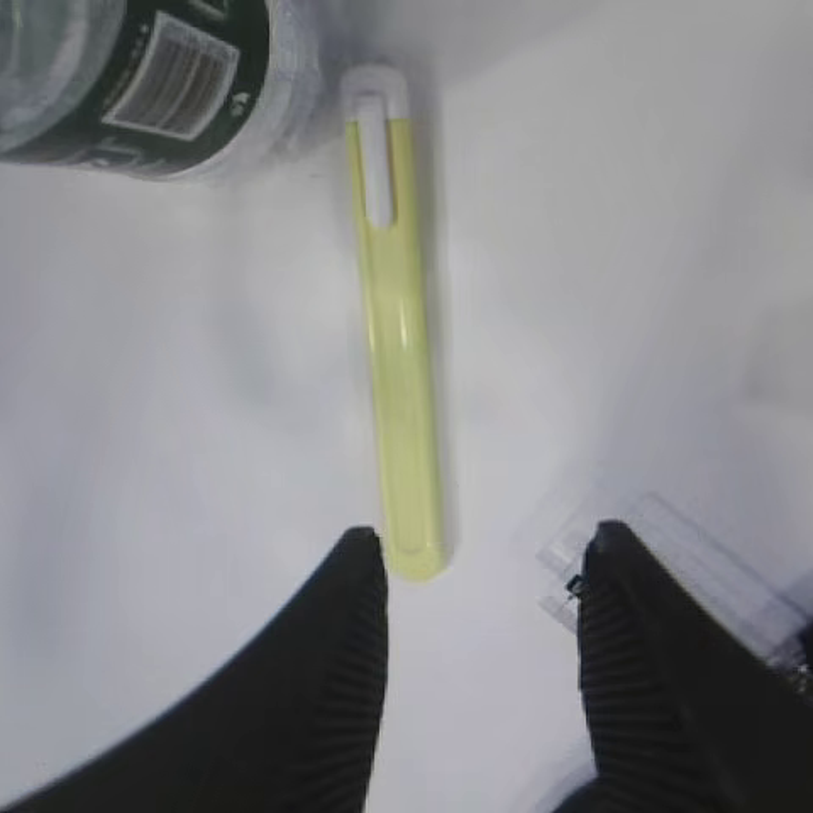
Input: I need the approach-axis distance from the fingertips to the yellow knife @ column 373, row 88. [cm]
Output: 11.0 cm
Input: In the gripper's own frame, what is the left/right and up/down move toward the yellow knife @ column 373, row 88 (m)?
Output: Left 0.022 m, up 0.053 m
